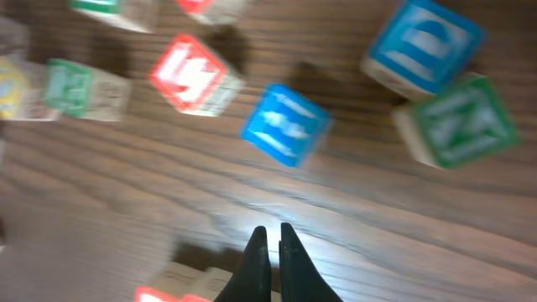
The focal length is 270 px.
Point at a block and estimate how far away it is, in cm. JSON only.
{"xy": [425, 45], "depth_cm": 10.9}
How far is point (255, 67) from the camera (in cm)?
15.9
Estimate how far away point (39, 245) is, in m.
0.21
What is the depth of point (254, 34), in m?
0.16
